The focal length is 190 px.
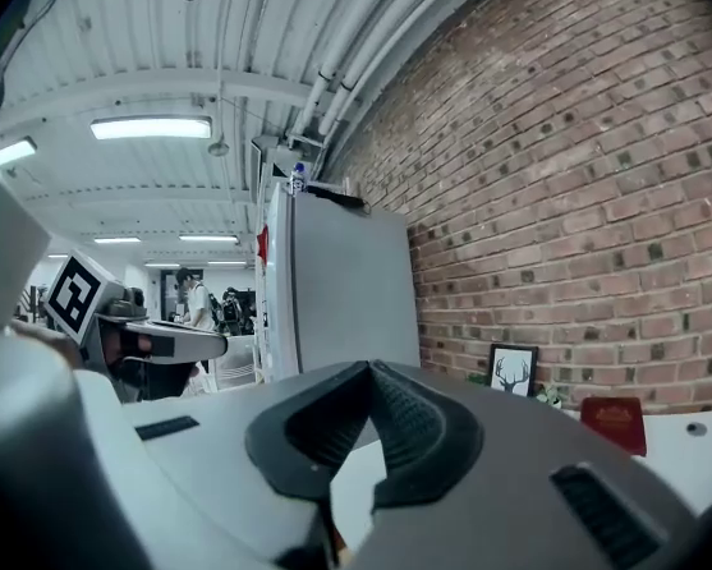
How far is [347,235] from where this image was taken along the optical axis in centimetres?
67.2

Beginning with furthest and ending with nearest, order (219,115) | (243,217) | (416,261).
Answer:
(243,217) > (219,115) > (416,261)

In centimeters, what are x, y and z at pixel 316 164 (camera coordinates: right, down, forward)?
(-41.6, -121.1, 173.0)

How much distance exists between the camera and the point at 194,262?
4120mm

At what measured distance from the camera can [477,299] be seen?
24.10 inches

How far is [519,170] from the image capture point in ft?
1.39

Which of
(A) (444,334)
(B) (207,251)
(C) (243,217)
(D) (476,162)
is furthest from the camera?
(B) (207,251)

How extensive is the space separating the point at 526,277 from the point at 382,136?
1.15 m

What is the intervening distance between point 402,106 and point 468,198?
0.77 metres

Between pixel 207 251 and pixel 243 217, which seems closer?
pixel 243 217

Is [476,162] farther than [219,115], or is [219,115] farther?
[219,115]

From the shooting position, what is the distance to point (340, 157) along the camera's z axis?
1.59 metres

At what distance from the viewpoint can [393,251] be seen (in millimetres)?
770

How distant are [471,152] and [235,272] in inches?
224.71

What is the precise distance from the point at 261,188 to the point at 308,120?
0.73 m

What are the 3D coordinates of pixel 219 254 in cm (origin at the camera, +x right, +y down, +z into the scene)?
(-340.4, -68.7, 427.2)

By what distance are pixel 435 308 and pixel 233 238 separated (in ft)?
13.91

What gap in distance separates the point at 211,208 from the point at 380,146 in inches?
129.95

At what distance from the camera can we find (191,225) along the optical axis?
327.9 centimetres

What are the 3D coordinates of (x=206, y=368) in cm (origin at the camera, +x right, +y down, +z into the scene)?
(-124.6, 71.4, 136.2)

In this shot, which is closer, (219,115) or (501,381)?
(501,381)

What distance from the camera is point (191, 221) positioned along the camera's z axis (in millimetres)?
3141

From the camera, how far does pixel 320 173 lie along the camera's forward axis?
1888mm
